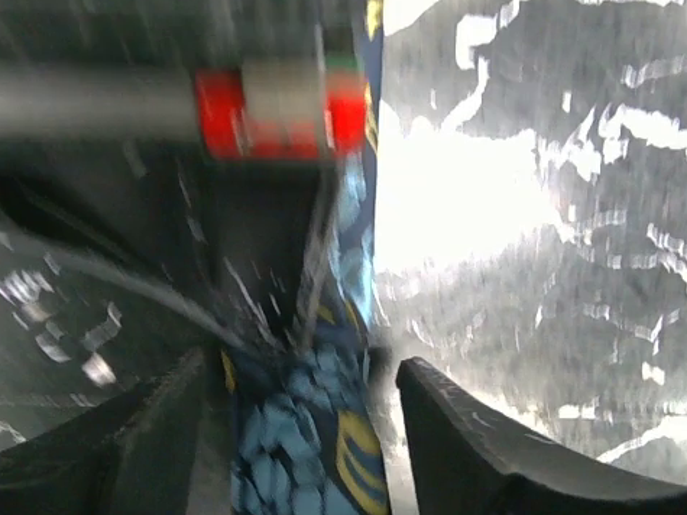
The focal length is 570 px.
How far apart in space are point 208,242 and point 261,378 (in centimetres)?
4.1

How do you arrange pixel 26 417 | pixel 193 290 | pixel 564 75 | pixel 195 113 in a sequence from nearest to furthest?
pixel 195 113, pixel 193 290, pixel 26 417, pixel 564 75

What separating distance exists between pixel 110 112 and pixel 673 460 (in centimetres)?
19.6

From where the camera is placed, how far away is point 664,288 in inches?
7.00

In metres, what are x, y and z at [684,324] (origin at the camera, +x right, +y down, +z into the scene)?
(0.107, 0.021, 0.180)

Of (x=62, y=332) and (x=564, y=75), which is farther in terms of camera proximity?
(x=564, y=75)

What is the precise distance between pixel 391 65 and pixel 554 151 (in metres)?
0.054

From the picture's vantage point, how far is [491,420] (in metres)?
0.099

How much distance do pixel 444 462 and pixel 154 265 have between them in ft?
0.231

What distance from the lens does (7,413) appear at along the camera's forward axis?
0.483 ft

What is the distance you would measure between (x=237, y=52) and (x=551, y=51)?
0.132 m

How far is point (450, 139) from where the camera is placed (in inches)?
6.46

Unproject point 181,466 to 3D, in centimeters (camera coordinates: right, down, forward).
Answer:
(-3.5, 4.5, 11.7)

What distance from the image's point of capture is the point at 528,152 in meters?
0.168

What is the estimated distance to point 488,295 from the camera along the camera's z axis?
16.8 cm

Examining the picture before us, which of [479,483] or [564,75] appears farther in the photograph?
[564,75]

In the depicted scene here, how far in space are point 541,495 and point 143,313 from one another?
0.390ft

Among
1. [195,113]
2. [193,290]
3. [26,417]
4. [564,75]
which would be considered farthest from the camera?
[564,75]

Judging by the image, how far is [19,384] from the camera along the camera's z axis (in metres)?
0.147

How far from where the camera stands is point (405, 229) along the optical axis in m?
0.163

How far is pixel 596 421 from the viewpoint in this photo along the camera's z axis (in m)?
0.177

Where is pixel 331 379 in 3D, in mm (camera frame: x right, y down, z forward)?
(-3, 30, 138)
